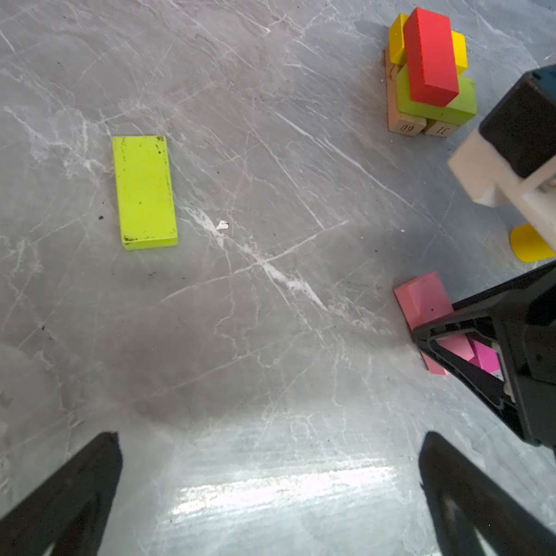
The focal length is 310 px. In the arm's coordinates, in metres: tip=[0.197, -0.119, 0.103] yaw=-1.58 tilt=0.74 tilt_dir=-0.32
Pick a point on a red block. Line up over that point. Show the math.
Red block: pixel (427, 56)
Where the gripper would land: (224, 404)
Gap right in the image ≈ 0.129 m
Gap up in the image ≈ 0.213 m
Image right, in the arm's axes = (cos(yaw), sin(yaw)) = (cos(-1.58), sin(-1.58)) = (-0.009, -1.000)
Image up, in the arm's axes = (-sin(yaw), cos(yaw)) = (1.000, -0.009)
Move = gap right × image right + gap up × image up = 0.129 × (-0.009, -1.000) + 0.213 × (1.000, -0.009) = (0.212, -0.131) m
New position = tip + move = (0.197, -0.119) + (0.212, -0.131) = (0.409, -0.250) m
Distance to move = √(0.212² + (-0.131)²) = 0.249 m
Lined up before the move (within 0.02 m)? 0.249 ≥ 0.02, so no
